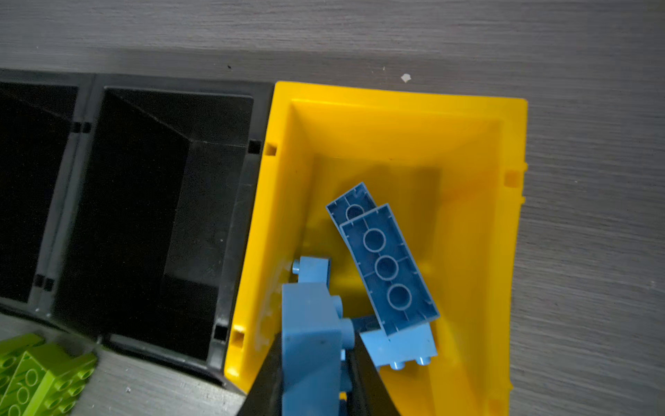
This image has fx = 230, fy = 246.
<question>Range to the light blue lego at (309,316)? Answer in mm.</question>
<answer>The light blue lego at (309,316) sits about 82 mm away.</answer>
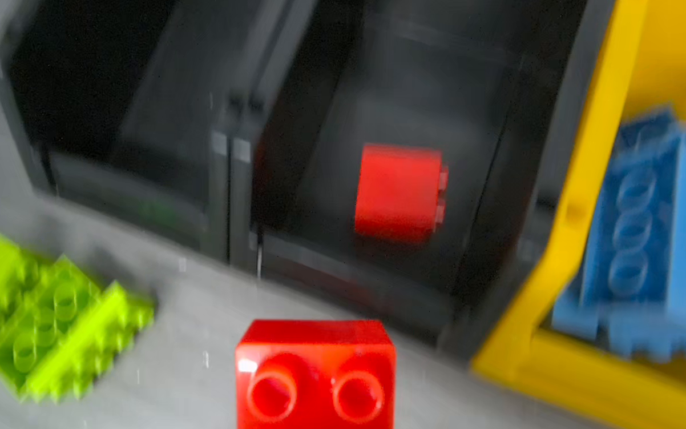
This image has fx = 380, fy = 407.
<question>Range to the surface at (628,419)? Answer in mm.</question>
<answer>The surface at (628,419) sits about 151 mm away.</answer>
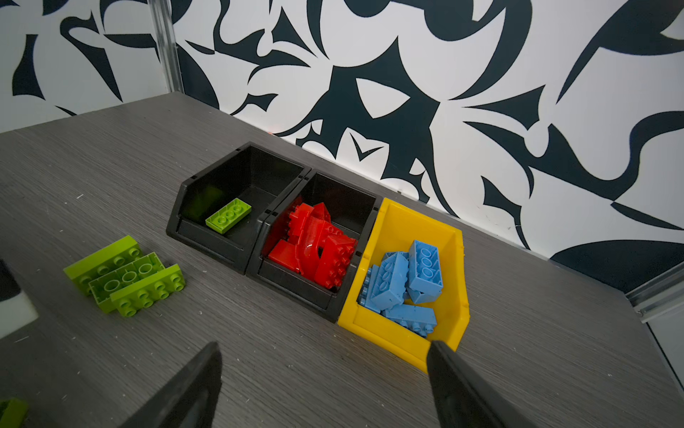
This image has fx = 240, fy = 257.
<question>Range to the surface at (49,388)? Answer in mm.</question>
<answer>The surface at (49,388) sits about 212 mm away.</answer>
